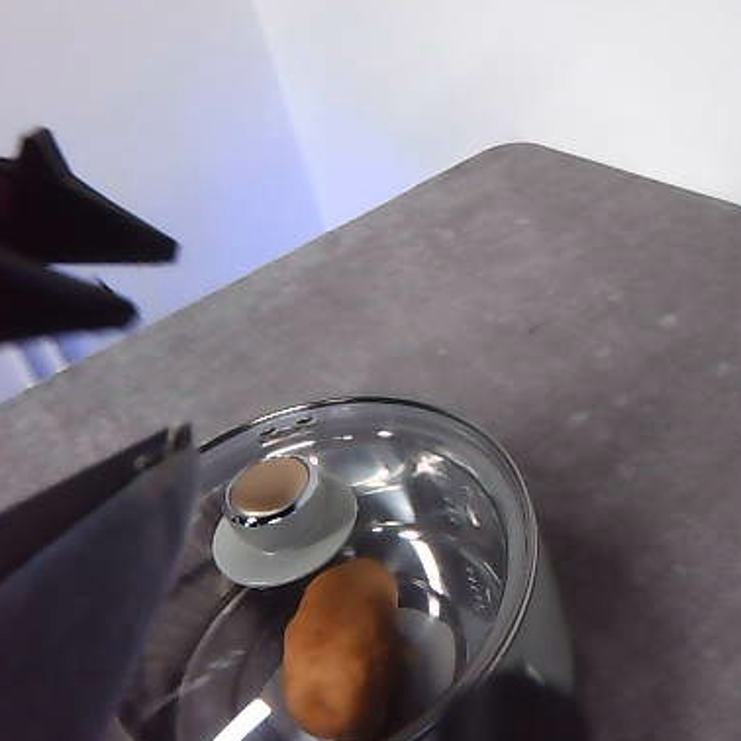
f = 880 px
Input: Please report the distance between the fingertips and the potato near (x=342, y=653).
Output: approx 7.5 cm
